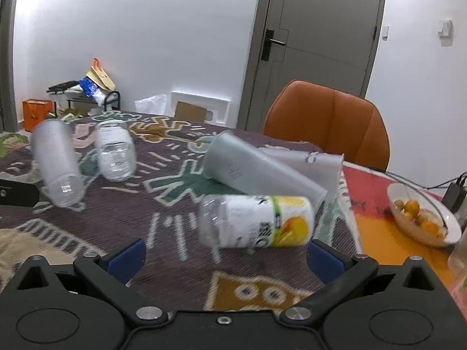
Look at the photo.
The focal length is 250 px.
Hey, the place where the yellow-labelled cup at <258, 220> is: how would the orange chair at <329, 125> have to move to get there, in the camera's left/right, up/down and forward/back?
Left by 34.0 cm / down by 23.8 cm / back by 57.3 cm
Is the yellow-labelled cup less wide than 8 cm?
Yes
